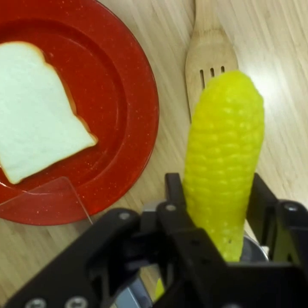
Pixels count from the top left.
The segment joining the spot at column 254, row 116 and the corn at pixel column 224, row 150 has a length of 20 mm.
Between the bread at pixel column 21, row 107 and the corn at pixel column 224, row 150, the greater distance from the camera belongs to the bread.
Relative to the camera, the spot at column 132, row 71 sits at a depth of 329 mm.
